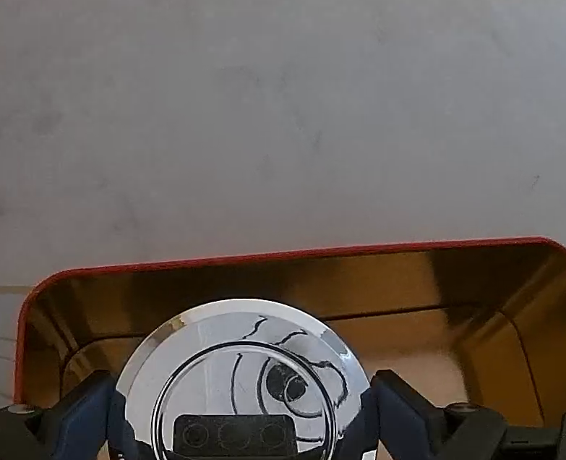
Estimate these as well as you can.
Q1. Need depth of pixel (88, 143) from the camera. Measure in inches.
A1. ~10 in.

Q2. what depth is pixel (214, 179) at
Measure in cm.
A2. ~25 cm.

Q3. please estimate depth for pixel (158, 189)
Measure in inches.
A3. ~10 in.

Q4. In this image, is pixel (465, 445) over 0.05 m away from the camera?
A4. Yes.

